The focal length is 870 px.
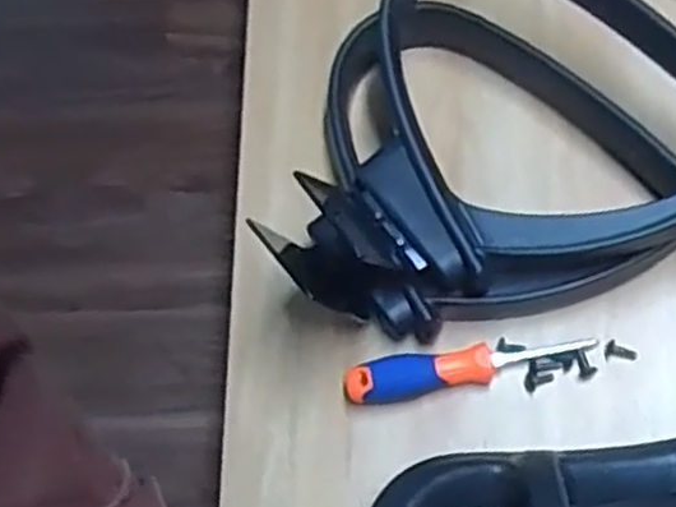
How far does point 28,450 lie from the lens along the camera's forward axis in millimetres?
370

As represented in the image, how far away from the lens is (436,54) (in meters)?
0.744

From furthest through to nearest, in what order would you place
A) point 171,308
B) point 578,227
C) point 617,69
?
point 171,308, point 617,69, point 578,227

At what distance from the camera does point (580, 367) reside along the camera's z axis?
621 mm

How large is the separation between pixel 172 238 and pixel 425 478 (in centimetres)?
117.0

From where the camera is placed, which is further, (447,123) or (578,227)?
(447,123)

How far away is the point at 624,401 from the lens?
1.991 feet

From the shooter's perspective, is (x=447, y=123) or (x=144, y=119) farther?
(x=144, y=119)

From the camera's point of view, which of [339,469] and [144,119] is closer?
[339,469]

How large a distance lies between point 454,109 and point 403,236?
0.547ft

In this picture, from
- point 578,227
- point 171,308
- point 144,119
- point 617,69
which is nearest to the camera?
point 578,227

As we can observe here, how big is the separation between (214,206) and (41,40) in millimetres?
540

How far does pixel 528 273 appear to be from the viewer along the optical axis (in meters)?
0.612

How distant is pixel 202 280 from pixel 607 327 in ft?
3.549

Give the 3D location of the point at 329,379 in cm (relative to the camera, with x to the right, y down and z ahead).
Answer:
(-0.6, 9.6, 66.1)

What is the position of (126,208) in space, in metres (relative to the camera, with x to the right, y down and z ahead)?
(-0.376, -0.074, 1.673)

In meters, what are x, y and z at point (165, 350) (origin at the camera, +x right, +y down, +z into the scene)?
(-0.295, 0.172, 1.555)

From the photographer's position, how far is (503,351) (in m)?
0.628

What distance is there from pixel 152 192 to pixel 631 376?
123.4cm

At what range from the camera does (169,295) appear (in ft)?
5.261

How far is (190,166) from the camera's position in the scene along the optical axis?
1719 mm

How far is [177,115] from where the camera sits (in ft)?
5.667

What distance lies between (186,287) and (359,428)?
1014 millimetres
